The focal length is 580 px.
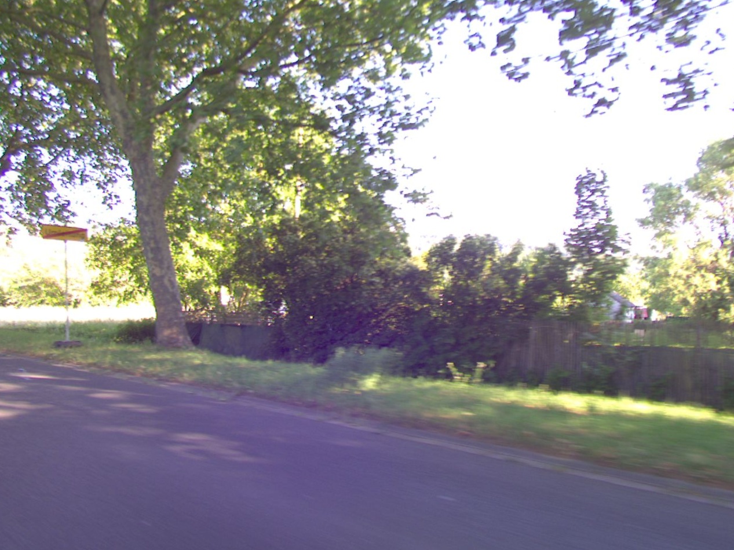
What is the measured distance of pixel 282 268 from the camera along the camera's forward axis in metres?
18.2

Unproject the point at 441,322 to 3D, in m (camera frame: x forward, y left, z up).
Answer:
(16.30, -2.13, -1.30)

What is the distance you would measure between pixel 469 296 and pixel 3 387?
10.5 metres

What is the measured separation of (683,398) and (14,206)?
27348 mm

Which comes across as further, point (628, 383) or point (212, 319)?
point (212, 319)

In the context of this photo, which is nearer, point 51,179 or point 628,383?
point 628,383

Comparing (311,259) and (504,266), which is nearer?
(504,266)

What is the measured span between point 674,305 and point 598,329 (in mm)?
27770

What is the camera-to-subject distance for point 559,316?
14.4 metres

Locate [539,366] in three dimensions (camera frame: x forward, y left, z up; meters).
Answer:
(14.26, -4.32, -2.24)

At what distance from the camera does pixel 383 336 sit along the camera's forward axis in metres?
16.6

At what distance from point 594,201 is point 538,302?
285 centimetres

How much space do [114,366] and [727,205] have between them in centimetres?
4104

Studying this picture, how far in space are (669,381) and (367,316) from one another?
26.6 ft

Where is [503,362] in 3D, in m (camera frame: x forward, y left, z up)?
(14.94, -3.59, -2.21)

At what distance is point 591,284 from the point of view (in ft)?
47.7

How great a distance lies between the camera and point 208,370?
31.4ft

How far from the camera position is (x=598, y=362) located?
523 inches

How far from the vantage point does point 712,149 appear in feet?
124

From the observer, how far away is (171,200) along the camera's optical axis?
17545 millimetres

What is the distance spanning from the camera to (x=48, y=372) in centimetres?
1068

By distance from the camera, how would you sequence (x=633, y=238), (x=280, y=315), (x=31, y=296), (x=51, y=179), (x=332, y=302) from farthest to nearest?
1. (x=31, y=296)
2. (x=51, y=179)
3. (x=280, y=315)
4. (x=332, y=302)
5. (x=633, y=238)

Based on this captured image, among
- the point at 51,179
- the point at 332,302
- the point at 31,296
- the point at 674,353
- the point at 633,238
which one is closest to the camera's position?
the point at 674,353
